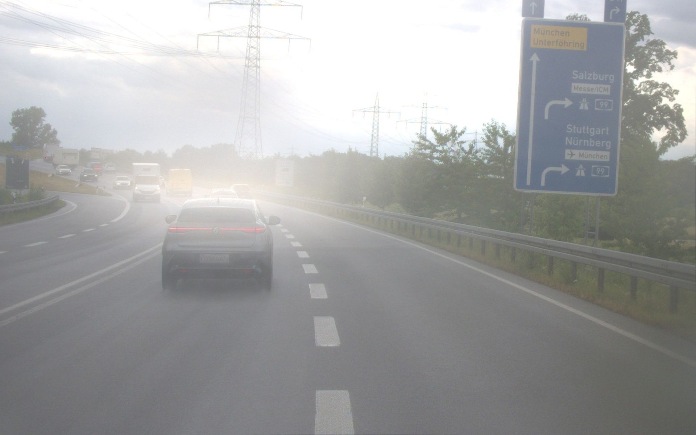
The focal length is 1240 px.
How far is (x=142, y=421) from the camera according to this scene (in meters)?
8.42

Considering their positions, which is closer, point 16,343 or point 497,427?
point 497,427

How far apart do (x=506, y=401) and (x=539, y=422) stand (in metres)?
0.88

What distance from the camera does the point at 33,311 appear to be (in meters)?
16.7

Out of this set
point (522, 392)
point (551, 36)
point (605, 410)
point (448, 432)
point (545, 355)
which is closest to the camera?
point (448, 432)

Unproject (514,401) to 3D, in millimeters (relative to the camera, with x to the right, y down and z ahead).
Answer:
(1293, 1433, 9502)

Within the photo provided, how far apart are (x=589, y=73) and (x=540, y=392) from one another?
2425 cm

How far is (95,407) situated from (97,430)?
0.93 metres

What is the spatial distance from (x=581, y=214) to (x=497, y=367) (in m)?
37.5

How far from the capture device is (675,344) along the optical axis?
43.0ft

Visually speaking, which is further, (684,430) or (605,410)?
(605,410)

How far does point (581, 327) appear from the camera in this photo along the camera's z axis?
48.4ft

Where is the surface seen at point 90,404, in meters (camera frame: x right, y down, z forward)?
(-1.87, 1.39, 9.12)

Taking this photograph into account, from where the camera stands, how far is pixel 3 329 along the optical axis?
46.6 feet

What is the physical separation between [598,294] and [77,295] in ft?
26.4

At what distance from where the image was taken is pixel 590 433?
27.0 ft

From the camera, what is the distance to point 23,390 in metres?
9.80

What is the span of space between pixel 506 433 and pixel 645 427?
39.3 inches

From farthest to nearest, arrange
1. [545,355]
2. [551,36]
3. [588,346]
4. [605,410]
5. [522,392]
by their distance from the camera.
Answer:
[551,36] → [588,346] → [545,355] → [522,392] → [605,410]

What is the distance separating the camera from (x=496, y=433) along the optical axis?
319 inches

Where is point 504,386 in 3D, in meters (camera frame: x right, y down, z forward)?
(1.29, 1.41, 10.13)

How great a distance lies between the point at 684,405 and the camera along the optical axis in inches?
368

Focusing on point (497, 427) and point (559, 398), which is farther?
point (559, 398)
